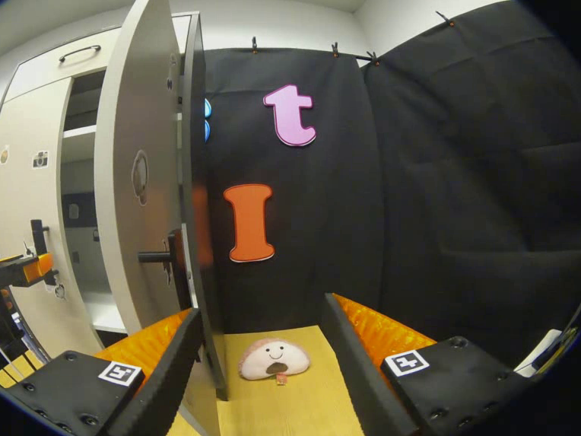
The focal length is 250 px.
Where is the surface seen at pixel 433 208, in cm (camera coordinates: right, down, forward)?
(23.5, -1.3, 34.9)

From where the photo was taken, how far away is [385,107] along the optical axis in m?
0.394

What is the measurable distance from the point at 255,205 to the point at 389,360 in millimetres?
338

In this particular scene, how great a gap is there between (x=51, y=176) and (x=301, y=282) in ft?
1.303

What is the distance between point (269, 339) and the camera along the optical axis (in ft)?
0.958

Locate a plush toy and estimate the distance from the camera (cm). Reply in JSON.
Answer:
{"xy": [274, 359], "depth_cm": 26.6}

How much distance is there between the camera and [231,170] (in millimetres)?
364

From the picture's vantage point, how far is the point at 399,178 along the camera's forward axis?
401mm

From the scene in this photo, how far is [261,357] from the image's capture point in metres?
0.267

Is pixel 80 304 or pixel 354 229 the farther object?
pixel 354 229

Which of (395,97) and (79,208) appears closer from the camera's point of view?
(79,208)

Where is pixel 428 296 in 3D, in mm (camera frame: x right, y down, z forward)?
(245, 155, 357)

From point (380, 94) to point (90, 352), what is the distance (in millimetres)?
633

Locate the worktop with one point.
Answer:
[285,420]

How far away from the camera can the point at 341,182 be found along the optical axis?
40.9 cm

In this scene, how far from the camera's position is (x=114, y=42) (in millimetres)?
119

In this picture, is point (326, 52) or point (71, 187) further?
point (326, 52)

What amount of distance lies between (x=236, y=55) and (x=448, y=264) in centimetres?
54.7

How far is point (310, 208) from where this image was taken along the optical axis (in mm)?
403
